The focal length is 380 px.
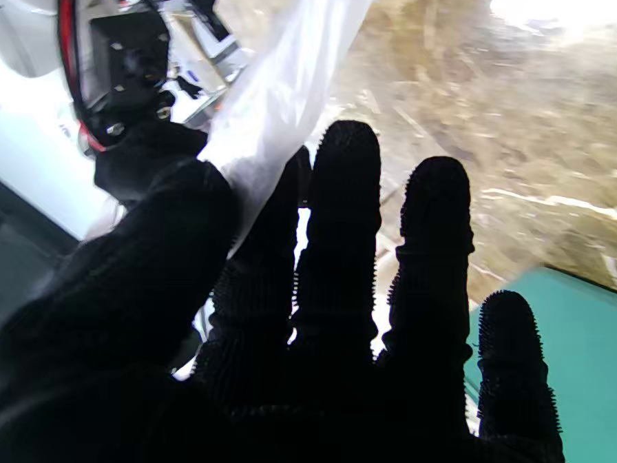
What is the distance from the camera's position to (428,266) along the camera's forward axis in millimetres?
121

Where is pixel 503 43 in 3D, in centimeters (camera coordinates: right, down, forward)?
(12.1, -11.7, 23.5)

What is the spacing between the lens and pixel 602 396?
0.257 m

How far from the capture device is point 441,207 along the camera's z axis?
116 mm

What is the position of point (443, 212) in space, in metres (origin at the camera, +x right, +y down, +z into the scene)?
(0.041, -0.006, 0.116)

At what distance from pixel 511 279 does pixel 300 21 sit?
46.2 centimetres

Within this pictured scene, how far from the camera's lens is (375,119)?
0.478 metres

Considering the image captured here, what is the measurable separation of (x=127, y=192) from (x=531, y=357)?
7.74 inches

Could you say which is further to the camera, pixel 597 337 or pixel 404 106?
pixel 404 106

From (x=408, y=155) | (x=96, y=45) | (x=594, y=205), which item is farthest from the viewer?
(x=408, y=155)

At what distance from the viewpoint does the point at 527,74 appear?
0.236 meters

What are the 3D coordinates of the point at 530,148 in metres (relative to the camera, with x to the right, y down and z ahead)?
(0.163, -0.061, 0.279)

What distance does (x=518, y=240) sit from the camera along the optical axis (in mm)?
389

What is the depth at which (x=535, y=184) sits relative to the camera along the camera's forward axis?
0.995 ft

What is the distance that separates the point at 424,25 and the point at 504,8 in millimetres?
76

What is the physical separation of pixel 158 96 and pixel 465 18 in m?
0.206

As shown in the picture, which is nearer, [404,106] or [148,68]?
[148,68]

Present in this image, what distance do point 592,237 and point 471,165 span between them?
0.117 metres

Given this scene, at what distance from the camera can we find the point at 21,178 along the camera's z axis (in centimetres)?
316.7

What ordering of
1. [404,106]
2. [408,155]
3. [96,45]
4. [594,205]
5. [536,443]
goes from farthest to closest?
1. [408,155]
2. [404,106]
3. [594,205]
4. [96,45]
5. [536,443]

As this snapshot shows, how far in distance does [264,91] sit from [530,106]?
219 millimetres

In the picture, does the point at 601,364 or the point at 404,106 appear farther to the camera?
the point at 404,106

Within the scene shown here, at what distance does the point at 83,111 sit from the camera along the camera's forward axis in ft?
0.744
